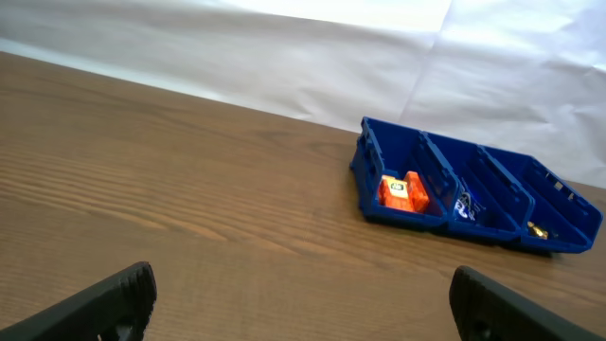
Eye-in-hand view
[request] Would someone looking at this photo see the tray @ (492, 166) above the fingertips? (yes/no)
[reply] yes
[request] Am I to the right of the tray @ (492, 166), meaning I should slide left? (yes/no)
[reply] no
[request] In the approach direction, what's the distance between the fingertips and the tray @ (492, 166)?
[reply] approximately 34.3 cm
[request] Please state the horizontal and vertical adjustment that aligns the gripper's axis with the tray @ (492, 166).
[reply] right by 26.1 cm and down by 11.5 cm
